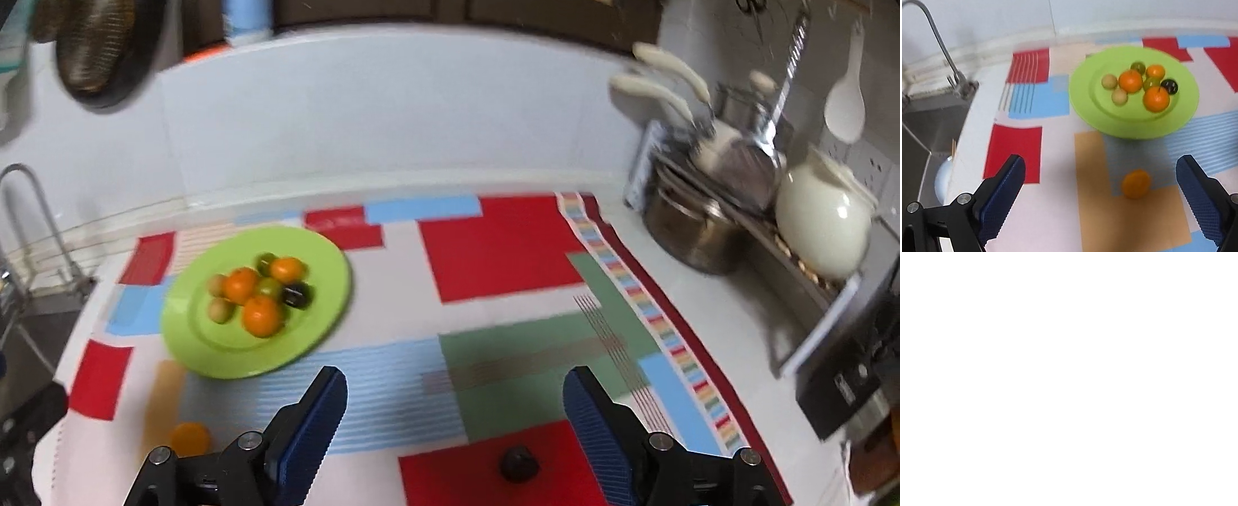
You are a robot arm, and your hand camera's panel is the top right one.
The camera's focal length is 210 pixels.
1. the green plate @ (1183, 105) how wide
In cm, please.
That'd be about 21.8 cm.
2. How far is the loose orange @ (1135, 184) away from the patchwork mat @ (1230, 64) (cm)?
roughly 35.7 cm
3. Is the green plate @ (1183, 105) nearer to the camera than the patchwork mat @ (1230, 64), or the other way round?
The green plate, I think.
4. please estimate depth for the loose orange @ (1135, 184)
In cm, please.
Around 21.7 cm.
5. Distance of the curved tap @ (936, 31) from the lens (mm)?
278 mm from the camera.
